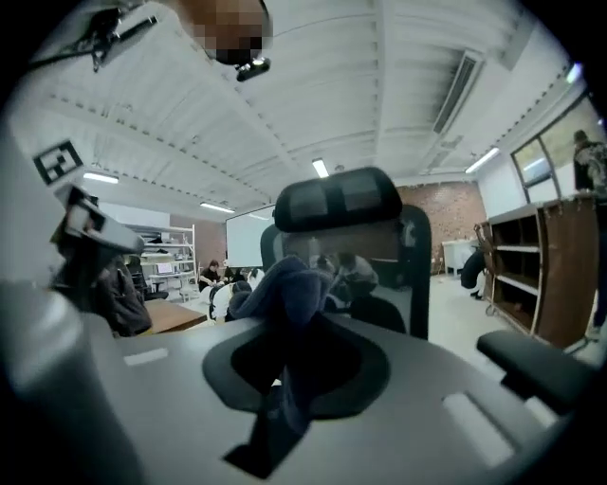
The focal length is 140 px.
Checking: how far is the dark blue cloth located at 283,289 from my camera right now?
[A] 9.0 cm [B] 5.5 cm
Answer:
A
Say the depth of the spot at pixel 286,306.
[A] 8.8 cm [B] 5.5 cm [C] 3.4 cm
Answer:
A
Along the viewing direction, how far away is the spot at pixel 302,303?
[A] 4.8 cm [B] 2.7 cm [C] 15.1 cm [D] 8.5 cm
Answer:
D
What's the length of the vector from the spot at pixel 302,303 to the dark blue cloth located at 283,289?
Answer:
1.5 cm
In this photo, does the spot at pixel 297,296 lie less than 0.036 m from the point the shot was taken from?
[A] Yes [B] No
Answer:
B
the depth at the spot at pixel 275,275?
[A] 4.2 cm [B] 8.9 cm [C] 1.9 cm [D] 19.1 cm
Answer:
B
